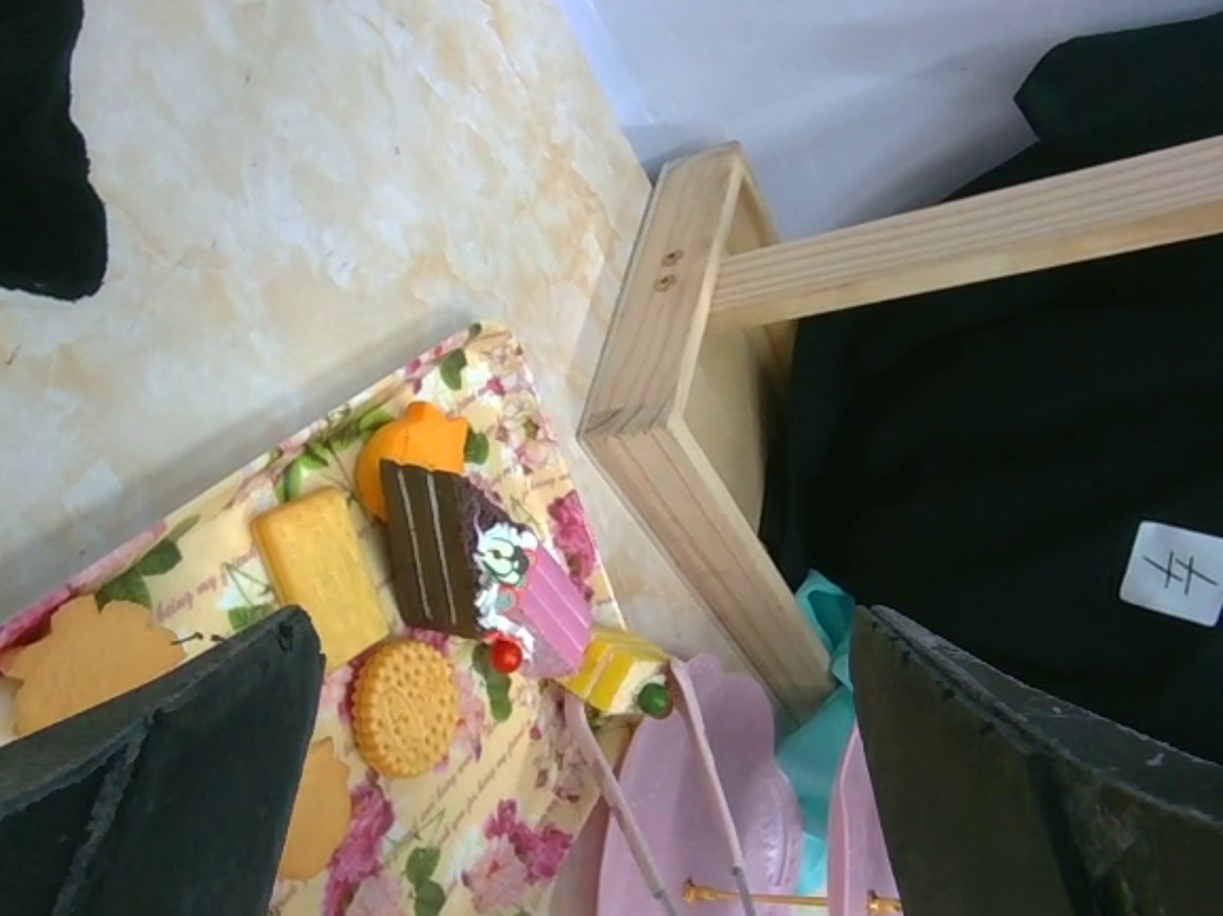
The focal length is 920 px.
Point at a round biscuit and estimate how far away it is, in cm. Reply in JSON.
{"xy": [407, 705], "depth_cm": 31.7}
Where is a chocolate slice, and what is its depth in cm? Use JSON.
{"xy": [428, 544], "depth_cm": 31.2}
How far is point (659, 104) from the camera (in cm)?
57.3
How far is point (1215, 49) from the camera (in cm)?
45.8
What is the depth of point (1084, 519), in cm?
54.5
